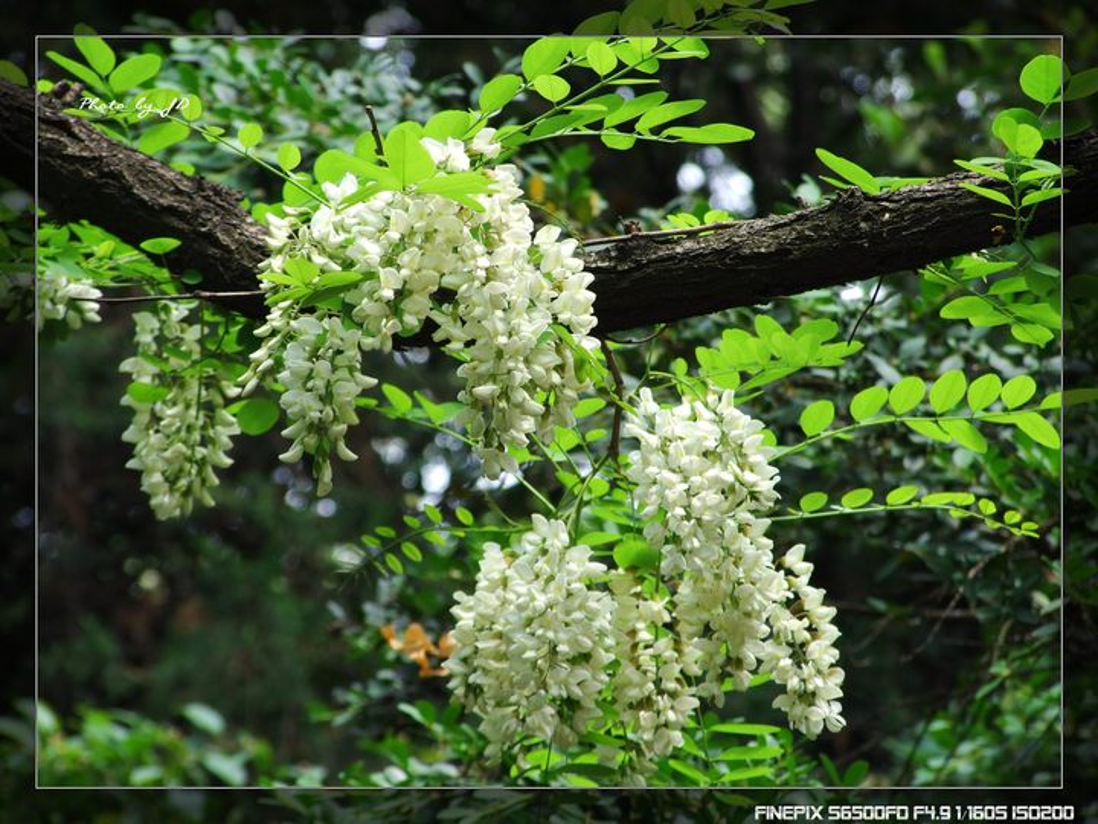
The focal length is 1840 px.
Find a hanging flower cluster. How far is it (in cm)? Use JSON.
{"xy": [658, 609], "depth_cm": 94.5}
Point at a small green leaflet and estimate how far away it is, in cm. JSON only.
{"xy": [711, 133], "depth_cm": 97.4}
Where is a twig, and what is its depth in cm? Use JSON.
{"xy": [177, 296], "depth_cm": 97.6}
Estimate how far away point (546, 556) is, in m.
0.926
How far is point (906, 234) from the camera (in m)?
0.969
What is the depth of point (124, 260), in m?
1.118
